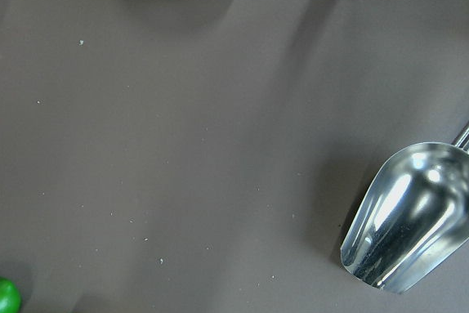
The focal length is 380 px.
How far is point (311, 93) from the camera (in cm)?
39.3
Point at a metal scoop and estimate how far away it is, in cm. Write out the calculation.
Pixel: (409, 223)
Endpoints: (380, 288), (455, 139)
Apparent size = sqrt((455 - 380)^2 + (288 - 139)^2) = 167 px
True size: about 15.1 cm
Depth = focal length * true size / apparent size = 380 * 15.1 / 167 = 34.4 cm
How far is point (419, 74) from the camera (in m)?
0.385
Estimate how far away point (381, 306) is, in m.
0.362
